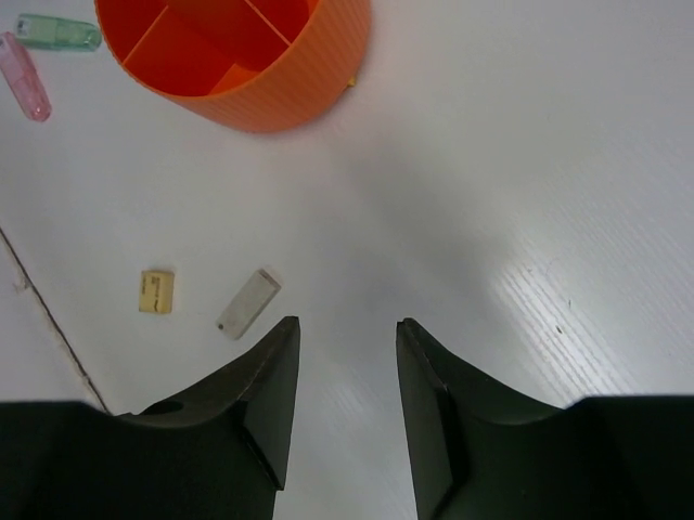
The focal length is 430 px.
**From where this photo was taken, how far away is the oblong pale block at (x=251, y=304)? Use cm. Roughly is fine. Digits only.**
31

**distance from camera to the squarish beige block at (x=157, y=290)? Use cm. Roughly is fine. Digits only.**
33

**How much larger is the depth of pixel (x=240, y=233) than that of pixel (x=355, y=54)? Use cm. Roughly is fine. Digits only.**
7

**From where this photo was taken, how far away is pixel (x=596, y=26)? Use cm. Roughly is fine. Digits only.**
25

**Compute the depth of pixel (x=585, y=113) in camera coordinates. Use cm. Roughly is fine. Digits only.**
26

